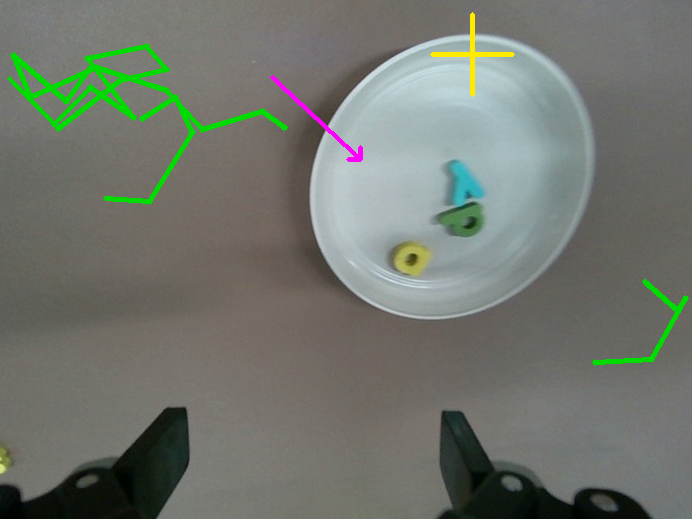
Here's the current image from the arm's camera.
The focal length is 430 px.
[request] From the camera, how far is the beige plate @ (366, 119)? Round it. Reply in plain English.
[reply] It's 0.28 metres away.
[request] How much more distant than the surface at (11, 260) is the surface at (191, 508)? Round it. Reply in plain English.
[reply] Something like 0.13 metres.
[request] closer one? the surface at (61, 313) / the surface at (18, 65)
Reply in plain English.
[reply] The surface at (18, 65) is closer.
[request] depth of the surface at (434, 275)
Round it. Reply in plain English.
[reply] 0.34 metres.
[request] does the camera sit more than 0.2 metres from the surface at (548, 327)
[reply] Yep.
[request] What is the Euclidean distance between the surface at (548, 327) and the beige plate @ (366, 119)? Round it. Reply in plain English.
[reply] That's roughly 0.25 metres.
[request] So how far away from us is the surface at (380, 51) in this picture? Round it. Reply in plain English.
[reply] Around 0.27 metres.
